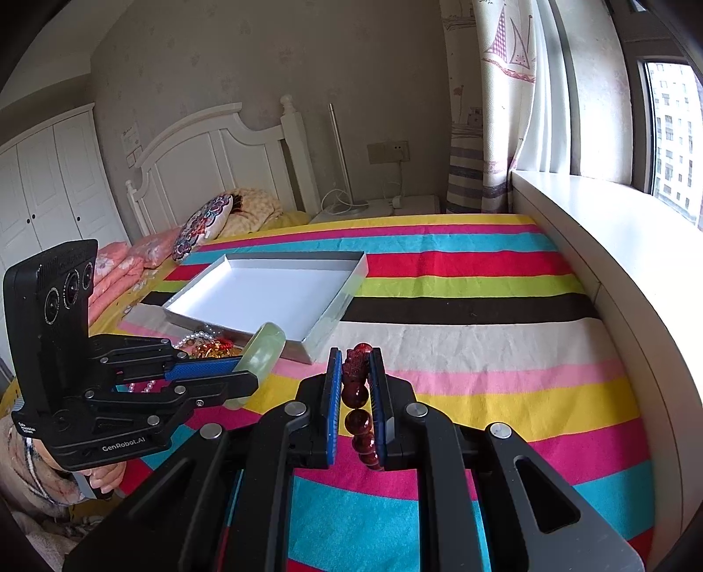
need distance the point at column 369, row 460 to the point at column 370, row 112
[millimeters] Answer: 1158
the depth at the point at column 394, row 93? [millimeters] Answer: 864
Camera-to-point at column 218, row 295 range? [millimeters] Answer: 405
Looking at this photo, what's the depth of the point at column 502, row 248? [millimeters] Answer: 359
Measure how far the point at column 282, row 249 and the point at column 394, row 93 are from each other. [millimeters] Answer: 848
Please report the distance between the lens and the point at column 370, row 112. [millimeters] Answer: 936
Estimate how far from the lens the point at column 282, row 249 is. [millimeters] Answer: 510
So how far away from us is the point at column 369, row 460 in this picture? [millimeters] Answer: 115
